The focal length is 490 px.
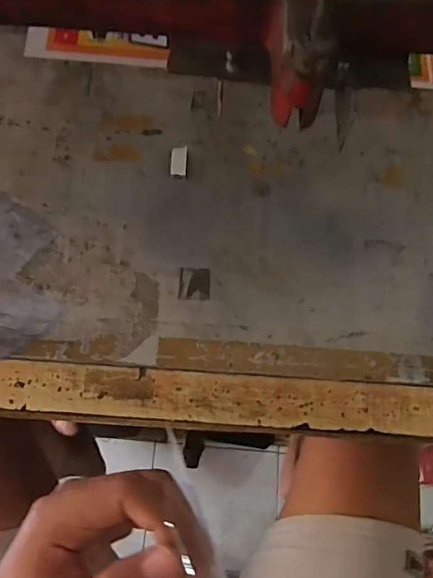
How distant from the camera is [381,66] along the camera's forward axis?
0.331 meters

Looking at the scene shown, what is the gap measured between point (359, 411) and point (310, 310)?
0.078 meters

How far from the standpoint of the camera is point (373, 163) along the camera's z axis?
418mm

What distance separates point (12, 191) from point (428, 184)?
33.2cm

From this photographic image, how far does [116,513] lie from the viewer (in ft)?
0.712

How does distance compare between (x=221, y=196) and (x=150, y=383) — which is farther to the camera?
(x=221, y=196)

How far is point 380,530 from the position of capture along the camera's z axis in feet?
1.521

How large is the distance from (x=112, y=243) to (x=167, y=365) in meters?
0.104

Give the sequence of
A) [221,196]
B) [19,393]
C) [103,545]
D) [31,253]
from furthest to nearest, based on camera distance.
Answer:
1. [221,196]
2. [31,253]
3. [19,393]
4. [103,545]

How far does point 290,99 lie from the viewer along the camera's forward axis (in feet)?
0.916

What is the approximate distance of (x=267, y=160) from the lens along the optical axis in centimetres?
41.2

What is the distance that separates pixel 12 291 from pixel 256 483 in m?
0.927

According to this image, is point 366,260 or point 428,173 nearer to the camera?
point 366,260

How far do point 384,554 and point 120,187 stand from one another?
1.364 ft

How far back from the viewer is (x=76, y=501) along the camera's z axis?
222mm

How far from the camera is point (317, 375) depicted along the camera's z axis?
33.8 centimetres

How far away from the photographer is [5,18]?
30.7cm

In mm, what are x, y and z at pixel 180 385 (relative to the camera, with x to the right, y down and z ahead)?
(-25, 67, 330)

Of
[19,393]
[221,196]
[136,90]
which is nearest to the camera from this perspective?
[19,393]

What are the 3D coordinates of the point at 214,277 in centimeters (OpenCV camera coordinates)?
(-0.2, -0.7, 36.2)

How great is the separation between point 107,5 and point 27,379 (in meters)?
0.240

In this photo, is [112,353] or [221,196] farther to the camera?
[221,196]

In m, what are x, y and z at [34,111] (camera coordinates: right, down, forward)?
(-0.154, -0.147, 0.419)
